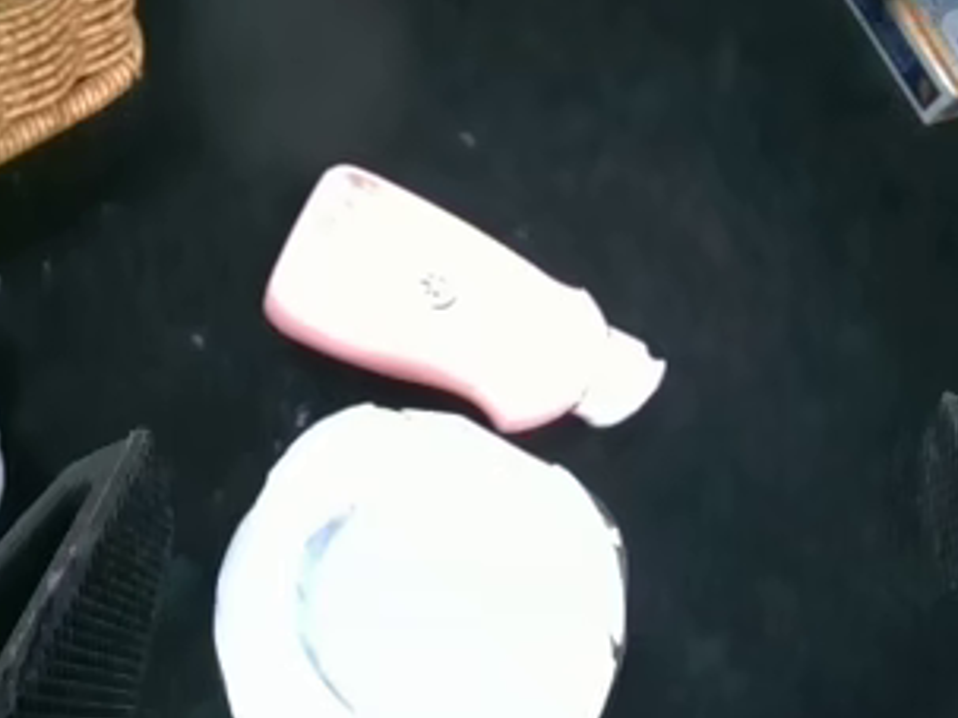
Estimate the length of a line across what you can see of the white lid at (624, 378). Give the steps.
Actual size: about 2.7 cm
Opposite edges: (606, 424), (640, 342)
Size in the image = sqrt((640 - 606)^2 + (424 - 342)^2) = 89 px
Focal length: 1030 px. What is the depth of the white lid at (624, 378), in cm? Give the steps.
Distance = focal length * actual size / size in the image = 1030 * 2.7 / 89 = 31.2 cm
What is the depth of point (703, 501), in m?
0.319
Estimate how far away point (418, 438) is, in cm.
25.7
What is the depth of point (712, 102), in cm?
38.3
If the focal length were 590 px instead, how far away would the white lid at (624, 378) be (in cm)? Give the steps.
Distance = focal length * actual size / size in the image = 590 * 2.7 / 89 = 17.9 cm
